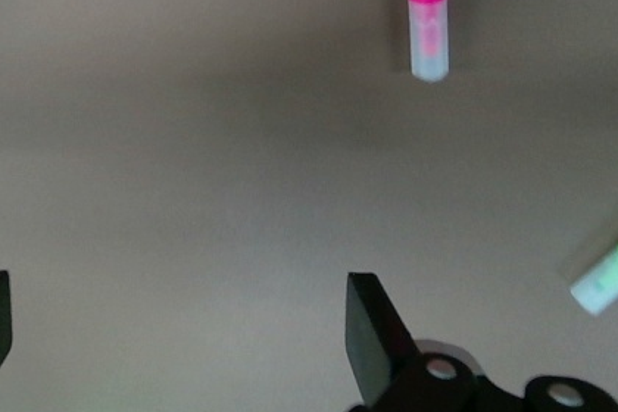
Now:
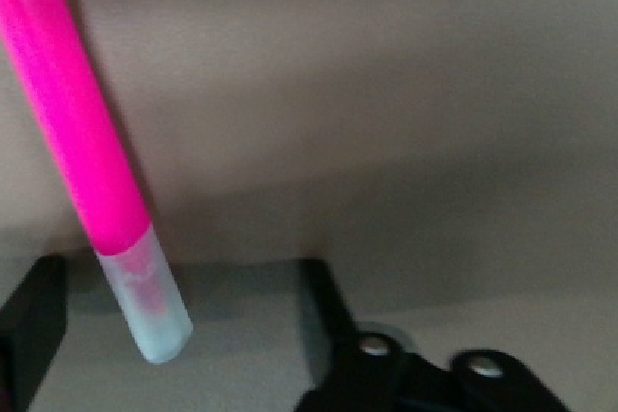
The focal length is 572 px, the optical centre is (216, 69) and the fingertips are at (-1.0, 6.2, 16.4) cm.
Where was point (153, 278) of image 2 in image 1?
[437, 28]
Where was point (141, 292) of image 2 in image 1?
[430, 36]
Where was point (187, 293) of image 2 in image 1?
[450, 49]
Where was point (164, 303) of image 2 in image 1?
[438, 47]
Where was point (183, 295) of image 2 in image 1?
[448, 47]
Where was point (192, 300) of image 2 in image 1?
[450, 52]
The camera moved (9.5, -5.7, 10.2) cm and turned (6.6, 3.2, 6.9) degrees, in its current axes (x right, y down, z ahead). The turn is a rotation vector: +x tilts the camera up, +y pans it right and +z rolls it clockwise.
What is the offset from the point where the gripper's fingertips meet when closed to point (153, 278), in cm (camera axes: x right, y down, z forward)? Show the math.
Same point in image 1: (437, 28)
Lens distortion: small
With the camera's turn undone = (437, 28) rotated by (-6.6, -3.2, -6.9) degrees = (398, 70)
Shift in x = 398 - 153 = 245 px
Pixels from centre = 398 - 216 = 182 px
Depth = (focal length * move right - pixels from centre * move ahead) / shift = (572 * 9.5 - 182 * 10.2) / 245 = (5434 - 1856.4) / 245 = 3577.6 / 245 = 14.6 cm
Right of the camera = (x - centre x) * depth / focal length = (153 - 216) * 14.6 / 572 = -1.6 cm
Down from the camera = (y - centre y) * depth / focal length = (278 - 69) * 14.6 / 572 = 5.3 cm
From the fingertips = (right, down, depth) - fingertips = (-1.6, 5.3, 14.6) - (-1.0, 6.2, 16.4) = (-0.6, -0.9, -1.8) cm
Would the fingertips close on that exact spot? maybe
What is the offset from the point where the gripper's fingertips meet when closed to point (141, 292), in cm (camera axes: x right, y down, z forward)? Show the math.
Same point in image 1: (430, 36)
Lens distortion: small
With the camera's turn undone = (430, 36) rotated by (-6.6, -3.2, -6.9) degrees = (392, 79)
Shift in x = 392 - 141 = 251 px
Pixels from centre = 392 - 216 = 176 px
Depth = (focal length * move right - pixels from centre * move ahead) / shift = (572 * 9.5 - 176 * 10.2) / 251 = (5434 - 1795.2) / 251 = 3638.8 / 251 = 14.5 cm
Right of the camera = (x - centre x) * depth / focal length = (141 - 216) * 14.5 / 572 = -1.9 cm
Down from the camera = (y - centre y) * depth / focal length = (292 - 69) * 14.5 / 572 = 5.7 cm
From the fingertips = (right, down, depth) - fingertips = (-1.9, 5.7, 14.5) - (-1.0, 6.2, 16.4) = (-0.9, -0.5, -1.9) cm
Would the fingertips close on that exact spot? yes
